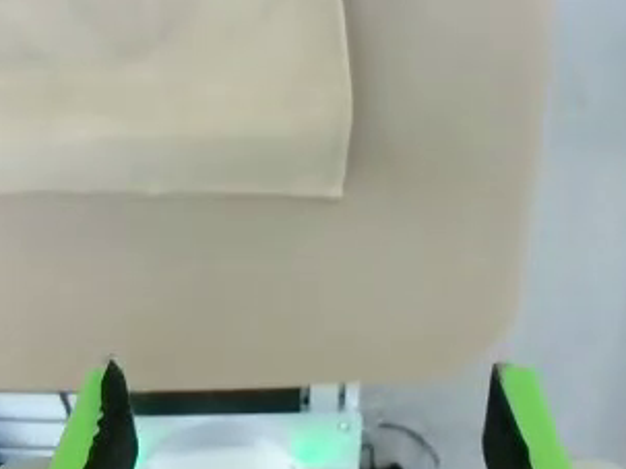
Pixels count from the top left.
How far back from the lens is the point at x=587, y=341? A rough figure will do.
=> 1537mm from the camera.
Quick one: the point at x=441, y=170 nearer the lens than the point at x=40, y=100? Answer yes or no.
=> No.
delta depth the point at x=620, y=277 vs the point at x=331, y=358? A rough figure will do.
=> It's 1054mm farther away.
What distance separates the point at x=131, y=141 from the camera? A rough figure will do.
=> It's 352mm away.
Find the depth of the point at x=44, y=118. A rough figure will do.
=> Around 345mm.
